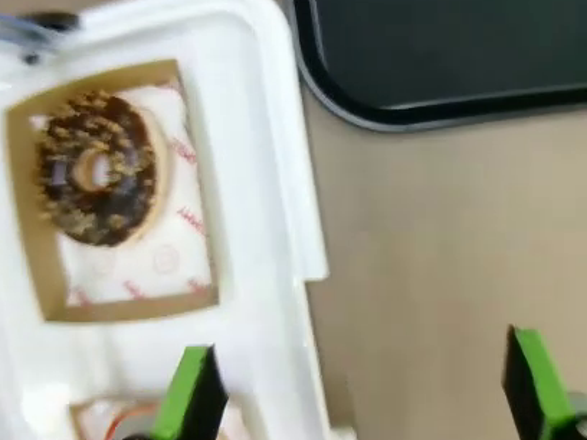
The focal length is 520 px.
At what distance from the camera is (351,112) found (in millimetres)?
296

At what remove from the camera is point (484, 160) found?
29.6 centimetres

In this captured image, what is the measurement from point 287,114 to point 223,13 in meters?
0.073

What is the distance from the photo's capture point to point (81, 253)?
33.4 cm

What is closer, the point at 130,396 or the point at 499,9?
the point at 499,9

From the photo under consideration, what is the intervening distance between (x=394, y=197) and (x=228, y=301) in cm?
12.2

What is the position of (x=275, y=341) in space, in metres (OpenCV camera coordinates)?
(-0.012, 0.076, 0.322)

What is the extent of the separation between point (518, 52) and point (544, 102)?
0.035 m

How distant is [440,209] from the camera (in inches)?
11.95

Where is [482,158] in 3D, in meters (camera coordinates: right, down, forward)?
(0.113, -0.036, 0.296)

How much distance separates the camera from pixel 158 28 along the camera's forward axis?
0.975 ft

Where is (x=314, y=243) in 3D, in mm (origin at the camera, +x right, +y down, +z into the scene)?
(12, 13, 293)

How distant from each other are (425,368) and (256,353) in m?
0.108

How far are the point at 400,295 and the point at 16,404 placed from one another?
0.315 m

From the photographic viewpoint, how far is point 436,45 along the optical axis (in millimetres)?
292

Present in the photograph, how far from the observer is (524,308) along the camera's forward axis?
30.3 centimetres

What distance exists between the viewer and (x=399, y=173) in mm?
304

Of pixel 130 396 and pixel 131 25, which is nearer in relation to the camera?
pixel 131 25

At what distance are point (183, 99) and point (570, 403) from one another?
10.42 inches

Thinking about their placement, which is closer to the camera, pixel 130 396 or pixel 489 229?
pixel 489 229

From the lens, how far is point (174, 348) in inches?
13.19
